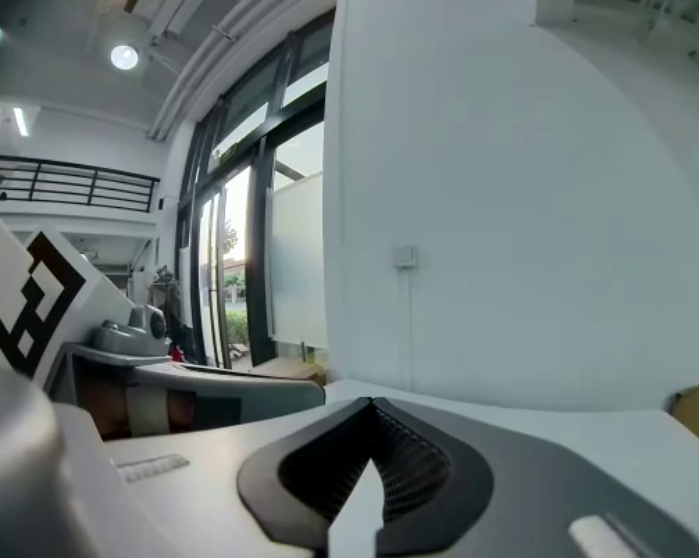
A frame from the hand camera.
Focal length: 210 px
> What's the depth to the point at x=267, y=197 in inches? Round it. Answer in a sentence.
The point at x=267, y=197 is at a depth of 69 in.
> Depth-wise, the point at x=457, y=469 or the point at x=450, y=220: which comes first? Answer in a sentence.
Out of the point at x=457, y=469 and the point at x=450, y=220, closest to the camera is the point at x=457, y=469.
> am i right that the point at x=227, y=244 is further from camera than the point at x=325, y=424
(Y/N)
Y
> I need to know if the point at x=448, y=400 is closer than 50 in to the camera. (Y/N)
Y
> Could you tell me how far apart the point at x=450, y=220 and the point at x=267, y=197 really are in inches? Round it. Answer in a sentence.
Measured point to point, the point at x=450, y=220 and the point at x=267, y=197 are 63 in apart.
